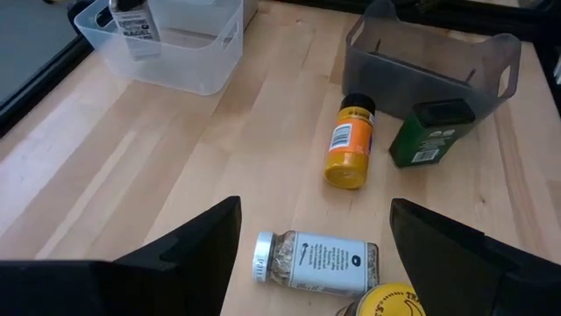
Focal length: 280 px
### The spot at pixel (219, 210) vs the spot at pixel (170, 200): is the first one nearer the camera? Return a boolean.
True

### distance the spot at pixel (358, 54) and the spot at pixel (217, 208)
Measure in centimetres.
31.8 centimeters.

### distance camera the spot at pixel (63, 161)
Measure in centimetres.
34.6 centimeters.

### Could you estimate how far the spot at pixel (289, 277) is from the camera, in centimetres?
23.9 centimeters.

### How far apart are the spot at pixel (289, 277) and the spot at pixel (170, 200) in real space, point to point, in centimetres?
16.5 centimeters.

### Which one is closer to the lens, the spot at pixel (217, 208) or the spot at pixel (478, 96), in this image?
The spot at pixel (217, 208).

### Give the depth of the spot at pixel (358, 54) relative to the camera. Measure in centimetres.
35.1 centimeters.

### how far is it the spot at pixel (63, 161) to the spot at pixel (219, 210)
Measure in centimetres.
35.7 centimeters.

